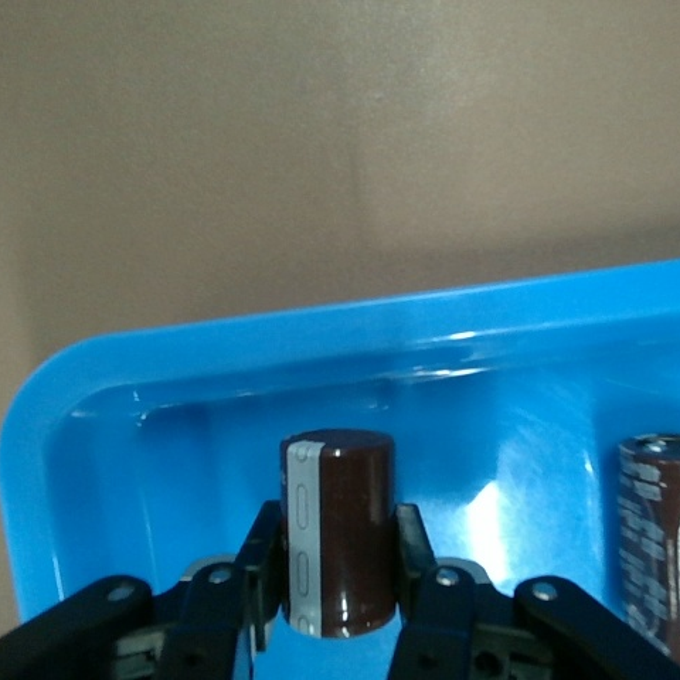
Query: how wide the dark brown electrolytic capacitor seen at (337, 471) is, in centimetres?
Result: 2.7 centimetres.
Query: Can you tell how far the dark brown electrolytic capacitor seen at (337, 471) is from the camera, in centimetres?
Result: 12.8 centimetres.
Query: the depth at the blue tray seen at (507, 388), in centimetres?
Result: 16.7 centimetres.
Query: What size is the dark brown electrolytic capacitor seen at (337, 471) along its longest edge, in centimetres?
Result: 4.9 centimetres.
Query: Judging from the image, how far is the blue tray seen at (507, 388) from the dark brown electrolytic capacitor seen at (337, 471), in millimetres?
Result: 65 millimetres.
